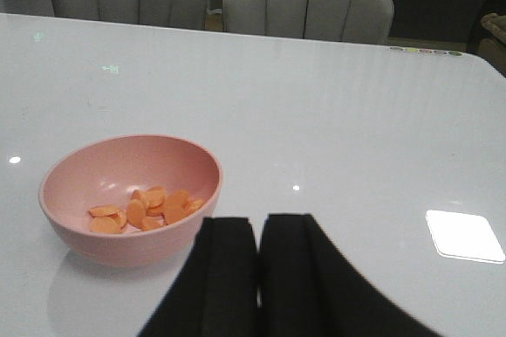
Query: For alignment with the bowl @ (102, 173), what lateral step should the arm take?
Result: 13.2 cm to the left
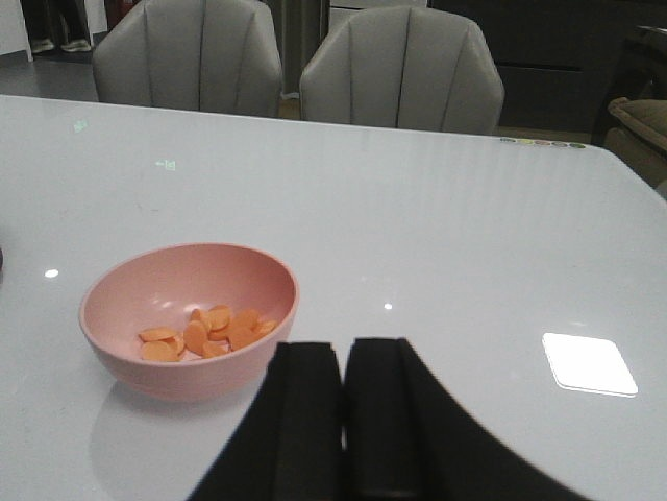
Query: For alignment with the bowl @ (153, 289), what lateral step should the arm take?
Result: 13.3 cm to the left
